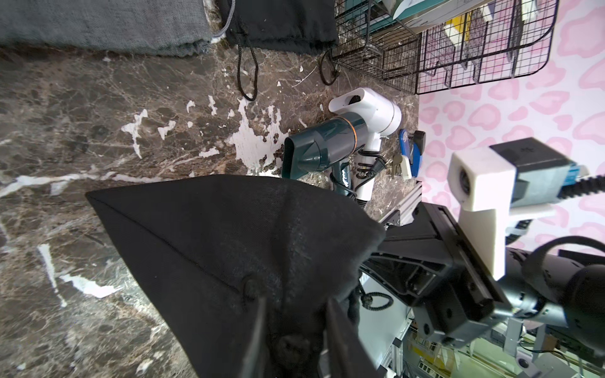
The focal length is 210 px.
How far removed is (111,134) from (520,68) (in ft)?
2.779

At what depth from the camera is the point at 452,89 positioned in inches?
25.62

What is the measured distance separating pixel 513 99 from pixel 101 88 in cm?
85.8

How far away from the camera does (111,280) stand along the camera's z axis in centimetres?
20.2

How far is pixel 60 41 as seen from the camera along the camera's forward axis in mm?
149

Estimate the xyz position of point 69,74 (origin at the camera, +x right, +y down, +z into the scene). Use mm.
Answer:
(-179, -85, 168)

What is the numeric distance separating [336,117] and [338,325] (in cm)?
30.6

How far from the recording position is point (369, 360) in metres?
0.062

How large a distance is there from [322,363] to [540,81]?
813 mm

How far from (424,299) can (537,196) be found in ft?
0.355

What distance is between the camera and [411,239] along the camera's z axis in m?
0.179

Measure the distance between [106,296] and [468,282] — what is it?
31.5 centimetres

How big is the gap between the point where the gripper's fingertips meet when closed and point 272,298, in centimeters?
1.4

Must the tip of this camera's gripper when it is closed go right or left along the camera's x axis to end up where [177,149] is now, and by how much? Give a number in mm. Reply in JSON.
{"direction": "left", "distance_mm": 126}

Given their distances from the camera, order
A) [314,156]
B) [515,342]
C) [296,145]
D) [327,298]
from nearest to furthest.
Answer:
1. [327,298]
2. [296,145]
3. [314,156]
4. [515,342]

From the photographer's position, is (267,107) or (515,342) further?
(515,342)

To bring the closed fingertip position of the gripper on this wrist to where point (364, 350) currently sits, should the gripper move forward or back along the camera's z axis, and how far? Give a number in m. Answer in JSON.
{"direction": "back", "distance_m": 0.030}

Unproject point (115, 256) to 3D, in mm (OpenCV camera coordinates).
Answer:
(-172, 61, 202)

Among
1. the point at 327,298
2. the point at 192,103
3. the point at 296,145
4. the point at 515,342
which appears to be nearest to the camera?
the point at 327,298

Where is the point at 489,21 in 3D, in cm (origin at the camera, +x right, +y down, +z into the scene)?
(43.4, -34.8, 47.1)

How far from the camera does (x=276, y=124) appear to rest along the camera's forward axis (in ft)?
1.014

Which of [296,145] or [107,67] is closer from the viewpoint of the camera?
[107,67]

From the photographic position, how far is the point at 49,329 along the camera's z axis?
0.178 meters

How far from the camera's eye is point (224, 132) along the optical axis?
258 mm

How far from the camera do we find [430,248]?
16.8 centimetres

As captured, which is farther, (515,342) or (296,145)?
(515,342)

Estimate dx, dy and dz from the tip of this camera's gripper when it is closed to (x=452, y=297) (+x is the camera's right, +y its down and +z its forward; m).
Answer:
(0.121, 0.028, 0.067)
